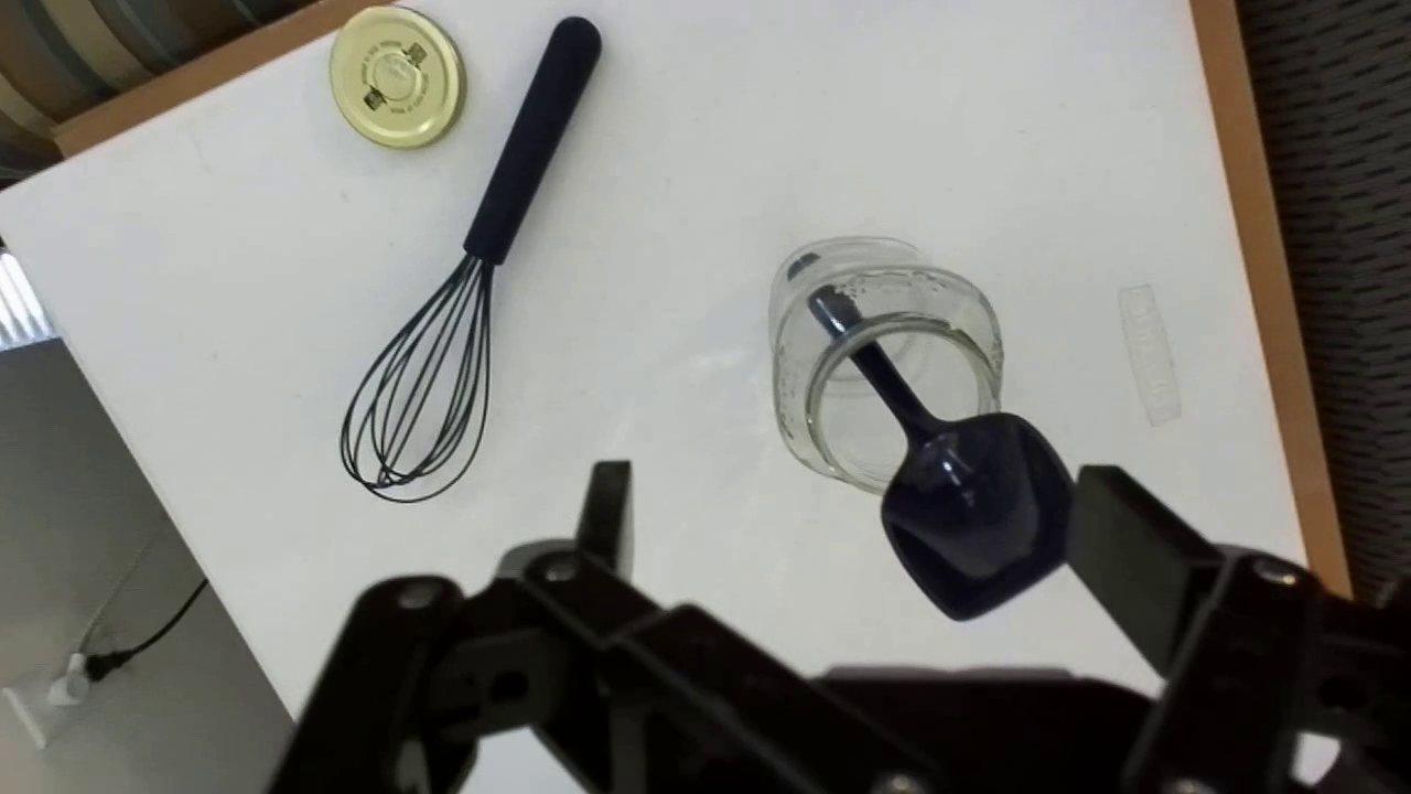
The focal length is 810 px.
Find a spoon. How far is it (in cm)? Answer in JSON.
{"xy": [977, 500], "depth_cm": 22.9}
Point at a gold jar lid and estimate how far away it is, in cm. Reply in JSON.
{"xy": [394, 64], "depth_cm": 40.0}
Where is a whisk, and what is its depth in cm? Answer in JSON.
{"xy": [409, 459], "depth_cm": 47.0}
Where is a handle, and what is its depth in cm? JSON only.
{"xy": [575, 42], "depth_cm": 38.2}
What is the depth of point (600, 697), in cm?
9.8
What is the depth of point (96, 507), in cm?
89.5
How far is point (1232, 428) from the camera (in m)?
0.436
